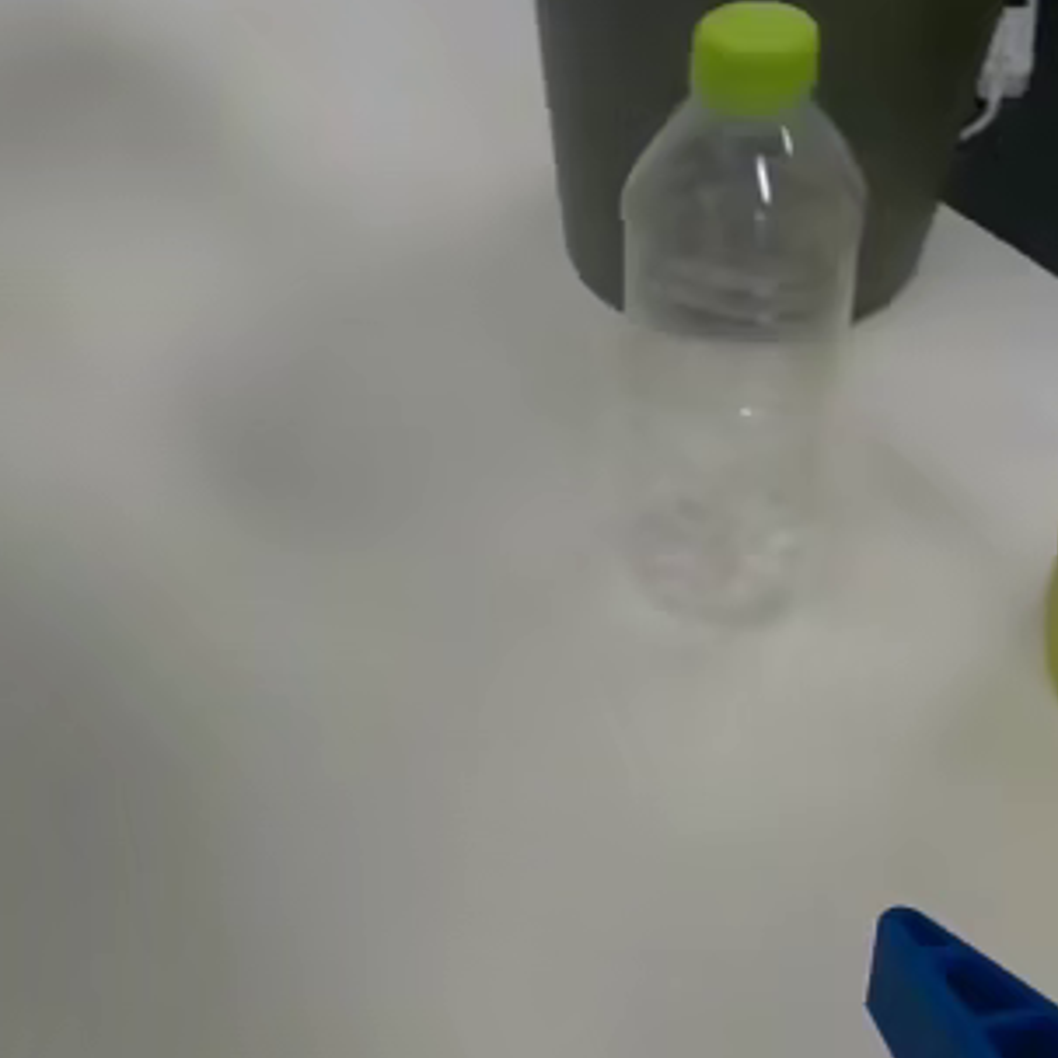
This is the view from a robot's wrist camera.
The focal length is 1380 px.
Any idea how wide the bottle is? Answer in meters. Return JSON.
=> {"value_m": 0.063}
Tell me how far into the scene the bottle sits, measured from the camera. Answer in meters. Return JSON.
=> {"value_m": 0.389}
